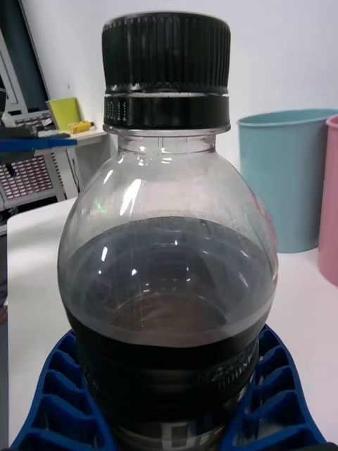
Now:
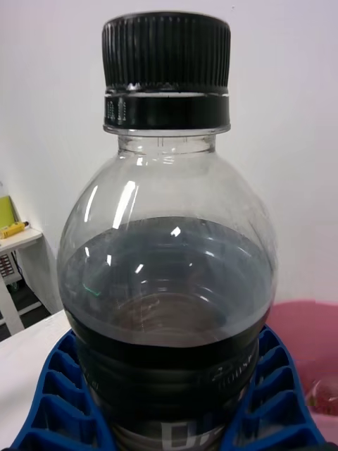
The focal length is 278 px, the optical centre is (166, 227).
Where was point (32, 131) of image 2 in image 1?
[114, 9]
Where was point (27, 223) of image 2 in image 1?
[92, 124]
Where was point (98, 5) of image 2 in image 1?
out of view
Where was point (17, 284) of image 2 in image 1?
hidden
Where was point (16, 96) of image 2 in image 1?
out of view
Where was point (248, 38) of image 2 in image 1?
out of view
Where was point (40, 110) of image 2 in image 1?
out of view
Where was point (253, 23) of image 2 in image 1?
out of view
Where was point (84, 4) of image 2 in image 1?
out of view
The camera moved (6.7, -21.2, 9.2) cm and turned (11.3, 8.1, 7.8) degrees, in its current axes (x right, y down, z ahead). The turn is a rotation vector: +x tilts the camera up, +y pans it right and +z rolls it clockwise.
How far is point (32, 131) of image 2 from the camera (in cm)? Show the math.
Same point in image 1: (114, 9)
Lens distortion: too large to triangulate
Depth: about 107.9 cm
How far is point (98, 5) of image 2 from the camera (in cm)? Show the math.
Same point in image 1: out of view, so can't triangulate
Depth: about 53.4 cm
